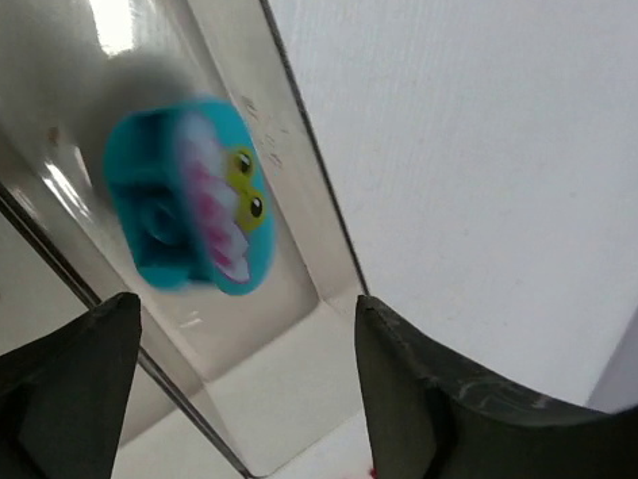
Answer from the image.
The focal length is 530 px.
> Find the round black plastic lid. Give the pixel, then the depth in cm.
I don't see a round black plastic lid.
> Find a cyan brick and give the pixel.
(191, 196)
